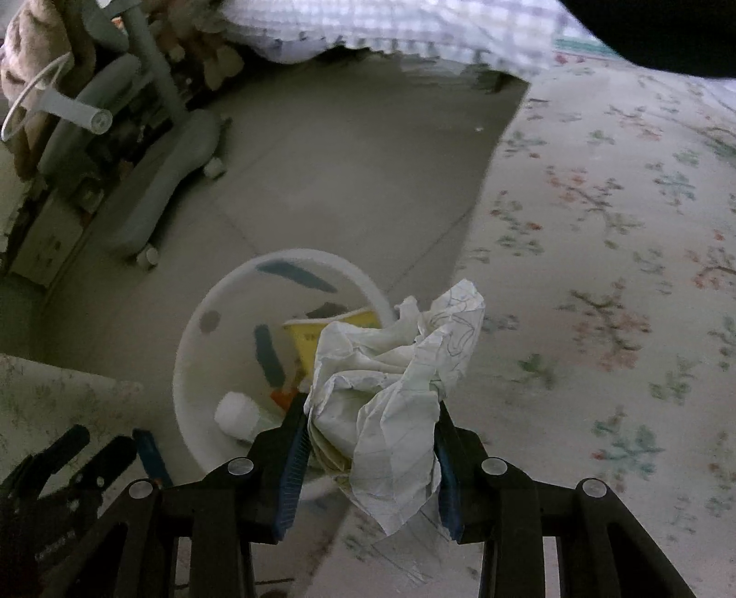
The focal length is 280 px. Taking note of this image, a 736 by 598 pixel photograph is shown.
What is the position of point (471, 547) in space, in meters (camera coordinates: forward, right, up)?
(0.117, 0.060, -0.133)

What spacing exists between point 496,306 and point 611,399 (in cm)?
9.3

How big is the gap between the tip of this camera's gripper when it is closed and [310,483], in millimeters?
105

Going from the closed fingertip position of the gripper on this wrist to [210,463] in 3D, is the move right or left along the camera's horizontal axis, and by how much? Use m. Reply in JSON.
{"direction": "left", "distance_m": 0.123}

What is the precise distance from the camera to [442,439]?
0.09 meters

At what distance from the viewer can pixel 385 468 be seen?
8.6 cm

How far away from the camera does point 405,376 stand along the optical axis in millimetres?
98

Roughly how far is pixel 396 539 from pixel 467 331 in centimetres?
12.9

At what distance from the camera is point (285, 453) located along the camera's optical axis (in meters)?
0.08

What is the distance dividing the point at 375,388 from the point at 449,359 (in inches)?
1.12

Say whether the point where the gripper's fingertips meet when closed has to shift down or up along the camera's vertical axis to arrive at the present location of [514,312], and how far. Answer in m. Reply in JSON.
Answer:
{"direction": "up", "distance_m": 0.031}

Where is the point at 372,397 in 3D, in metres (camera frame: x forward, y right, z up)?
(0.101, 0.004, -0.032)

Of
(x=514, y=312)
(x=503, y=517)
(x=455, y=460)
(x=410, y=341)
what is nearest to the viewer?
(x=503, y=517)

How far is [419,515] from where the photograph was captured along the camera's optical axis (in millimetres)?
136

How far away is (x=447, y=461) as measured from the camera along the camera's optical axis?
0.08 meters

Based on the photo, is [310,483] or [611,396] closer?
[611,396]

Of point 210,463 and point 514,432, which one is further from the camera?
point 210,463

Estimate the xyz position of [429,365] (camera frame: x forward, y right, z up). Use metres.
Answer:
(0.101, 0.024, -0.021)

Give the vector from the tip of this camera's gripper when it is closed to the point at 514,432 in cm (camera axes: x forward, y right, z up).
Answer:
(0.7, 8.2, -3.3)

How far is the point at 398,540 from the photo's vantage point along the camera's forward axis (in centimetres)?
13.3

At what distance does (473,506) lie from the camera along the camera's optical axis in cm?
6.1

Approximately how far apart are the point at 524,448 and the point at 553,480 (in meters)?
0.03

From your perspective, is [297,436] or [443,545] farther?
[443,545]

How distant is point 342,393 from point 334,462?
2.6 cm

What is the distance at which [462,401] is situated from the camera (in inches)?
6.12

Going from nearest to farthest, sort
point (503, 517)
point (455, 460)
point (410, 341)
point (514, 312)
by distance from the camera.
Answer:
1. point (503, 517)
2. point (455, 460)
3. point (410, 341)
4. point (514, 312)
